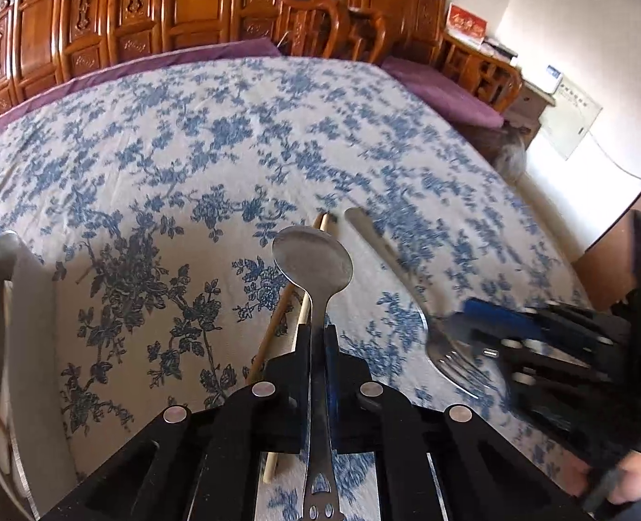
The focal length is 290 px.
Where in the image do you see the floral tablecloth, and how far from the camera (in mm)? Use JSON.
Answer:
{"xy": [206, 141], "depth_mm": 262}

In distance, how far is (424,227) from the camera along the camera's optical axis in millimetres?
247

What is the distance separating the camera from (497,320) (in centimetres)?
14.7

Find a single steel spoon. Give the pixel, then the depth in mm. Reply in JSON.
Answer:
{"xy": [313, 262], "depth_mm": 150}

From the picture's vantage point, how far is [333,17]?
1.573 feet

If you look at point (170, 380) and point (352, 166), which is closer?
point (170, 380)

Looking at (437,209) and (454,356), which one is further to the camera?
(437,209)

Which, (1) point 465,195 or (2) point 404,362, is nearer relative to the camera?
(2) point 404,362

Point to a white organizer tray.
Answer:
[29,318]

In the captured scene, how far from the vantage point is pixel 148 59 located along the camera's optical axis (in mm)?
668

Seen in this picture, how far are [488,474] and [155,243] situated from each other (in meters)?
0.224

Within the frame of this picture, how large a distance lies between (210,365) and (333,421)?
10.7 cm

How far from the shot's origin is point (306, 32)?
63.9 centimetres

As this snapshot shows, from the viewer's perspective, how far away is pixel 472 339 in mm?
151

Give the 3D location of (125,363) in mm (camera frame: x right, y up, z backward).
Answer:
(-119, -63, -137)

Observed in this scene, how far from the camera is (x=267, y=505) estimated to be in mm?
110

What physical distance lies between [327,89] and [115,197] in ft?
1.105

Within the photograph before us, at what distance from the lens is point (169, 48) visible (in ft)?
2.406

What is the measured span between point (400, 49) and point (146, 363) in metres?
1.460

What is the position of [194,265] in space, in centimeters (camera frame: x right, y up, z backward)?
(-8.7, -0.3, -18.4)
